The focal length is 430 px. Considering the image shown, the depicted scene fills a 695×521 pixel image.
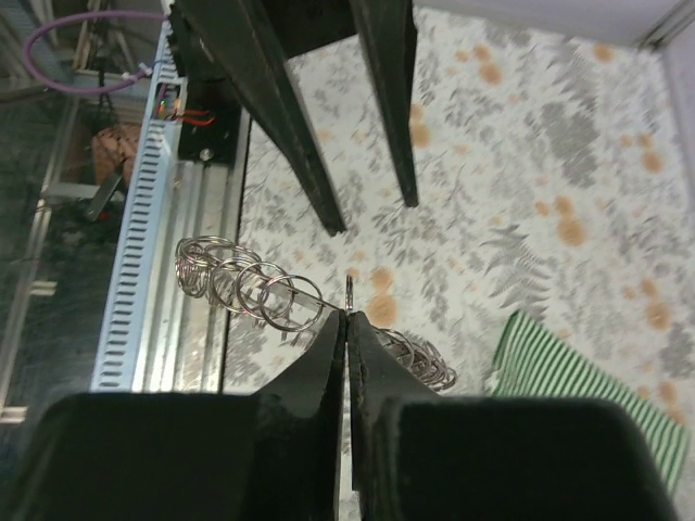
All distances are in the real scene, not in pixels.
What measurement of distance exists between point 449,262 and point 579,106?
1.231 feet

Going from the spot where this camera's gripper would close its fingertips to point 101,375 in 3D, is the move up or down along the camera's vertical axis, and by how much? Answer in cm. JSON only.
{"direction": "down", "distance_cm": 9.8}

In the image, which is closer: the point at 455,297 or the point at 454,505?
the point at 454,505

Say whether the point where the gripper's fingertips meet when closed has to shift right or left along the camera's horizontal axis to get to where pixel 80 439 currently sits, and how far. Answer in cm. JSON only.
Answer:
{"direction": "left", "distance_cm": 2.0}

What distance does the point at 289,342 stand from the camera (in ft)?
1.620

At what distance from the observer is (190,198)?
0.520 m

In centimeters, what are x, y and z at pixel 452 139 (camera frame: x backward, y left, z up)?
(-62.0, -14.8, 18.4)

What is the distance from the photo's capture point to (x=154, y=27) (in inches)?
22.83

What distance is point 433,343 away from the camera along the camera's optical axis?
0.530 m

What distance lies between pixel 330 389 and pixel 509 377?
49.4cm

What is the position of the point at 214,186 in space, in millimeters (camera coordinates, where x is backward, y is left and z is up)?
(-530, 171, 99)

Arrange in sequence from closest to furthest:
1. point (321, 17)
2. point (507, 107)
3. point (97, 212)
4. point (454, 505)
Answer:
point (454, 505)
point (321, 17)
point (507, 107)
point (97, 212)

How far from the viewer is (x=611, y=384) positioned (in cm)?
55.4

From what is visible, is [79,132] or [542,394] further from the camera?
[79,132]

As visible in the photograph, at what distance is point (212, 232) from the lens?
1.687ft

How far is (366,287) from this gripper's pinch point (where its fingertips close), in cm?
38.4

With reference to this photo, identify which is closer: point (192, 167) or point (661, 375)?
point (192, 167)

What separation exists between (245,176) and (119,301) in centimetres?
21.3

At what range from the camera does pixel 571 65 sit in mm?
712

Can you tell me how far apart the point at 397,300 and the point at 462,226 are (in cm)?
14.3

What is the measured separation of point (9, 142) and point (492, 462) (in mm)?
1159

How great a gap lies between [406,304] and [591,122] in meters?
0.454

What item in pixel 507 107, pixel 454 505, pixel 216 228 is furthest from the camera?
pixel 507 107

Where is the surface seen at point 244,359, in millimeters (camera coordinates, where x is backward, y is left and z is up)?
(-481, 121, -107)

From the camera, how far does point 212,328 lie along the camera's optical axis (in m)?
0.484

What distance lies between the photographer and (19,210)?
2.857 ft

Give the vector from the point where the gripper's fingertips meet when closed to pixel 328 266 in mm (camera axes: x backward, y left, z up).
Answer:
(-381, 28, 17)
